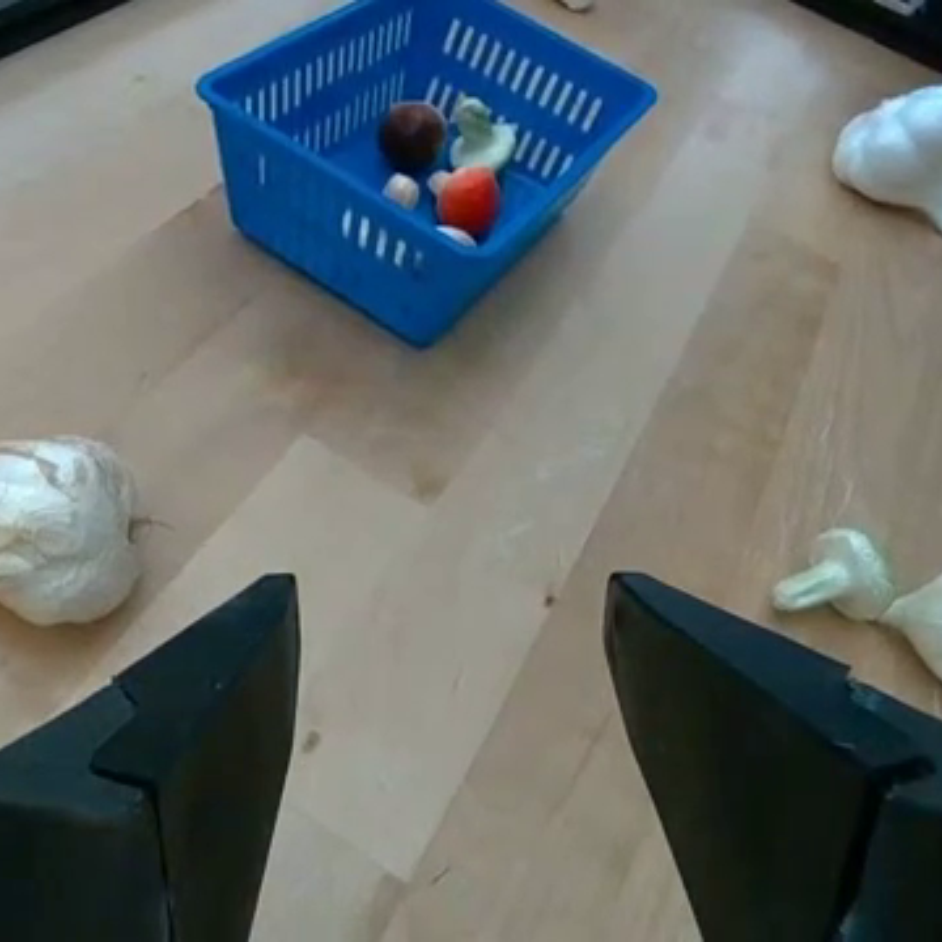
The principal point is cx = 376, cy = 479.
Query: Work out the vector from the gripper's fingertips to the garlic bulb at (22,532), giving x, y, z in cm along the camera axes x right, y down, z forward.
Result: (-8.7, -0.7, 7.5)
